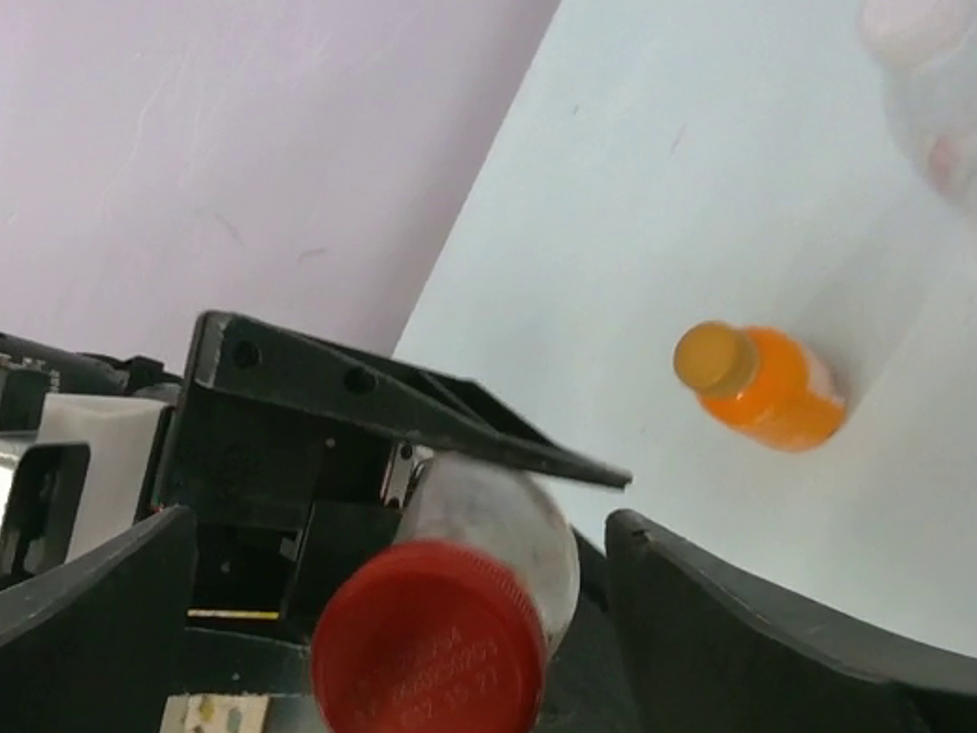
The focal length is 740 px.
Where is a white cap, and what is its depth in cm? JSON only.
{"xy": [912, 17], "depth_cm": 25.1}
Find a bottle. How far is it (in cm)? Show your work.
Position in the image: (753, 375)
Edges: (736, 430), (784, 334)
Size in the image = sqrt((784 - 736)**2 + (430 - 334)**2) = 107 px
Physical size ~ 6.1 cm
Depth = focal length * physical size / size in the image = 740 * 6.1 / 107 = 42.2 cm
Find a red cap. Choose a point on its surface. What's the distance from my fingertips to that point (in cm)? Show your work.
Where the fingertips would meet: pixel (397, 519), depth ~ 14.9 cm
Red cap: pixel (426, 643), depth ~ 12.0 cm
Ahead = object depth - fingertip depth = 12.0 - 14.9 = -2.9 cm
Right of the fingertips ~ 0.5 cm
Down from the fingertips ~ 1.7 cm
Distance = sqrt(ahead**2 + right**2 + down**2) = sqrt((-2.9)**2 + 0.5**2 + 1.7**2) = 3.4 cm
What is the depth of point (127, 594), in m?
0.112
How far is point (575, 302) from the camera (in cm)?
65.5
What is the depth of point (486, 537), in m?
0.165
